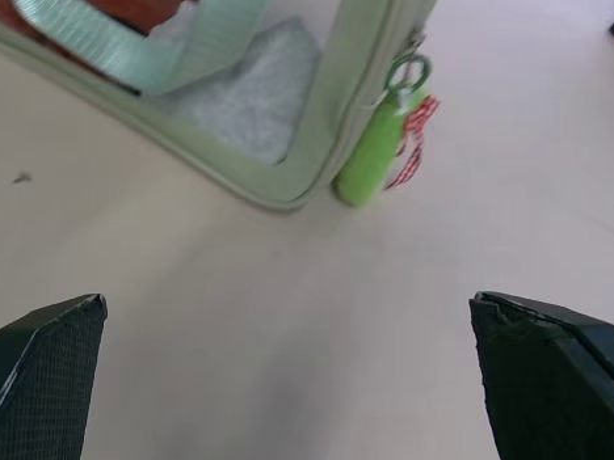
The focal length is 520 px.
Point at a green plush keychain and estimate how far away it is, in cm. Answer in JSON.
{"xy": [383, 163], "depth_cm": 25.8}
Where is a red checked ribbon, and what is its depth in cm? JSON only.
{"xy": [416, 121], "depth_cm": 25.6}
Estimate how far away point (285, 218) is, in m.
0.26
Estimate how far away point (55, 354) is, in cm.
7.7
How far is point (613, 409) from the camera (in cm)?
6.2
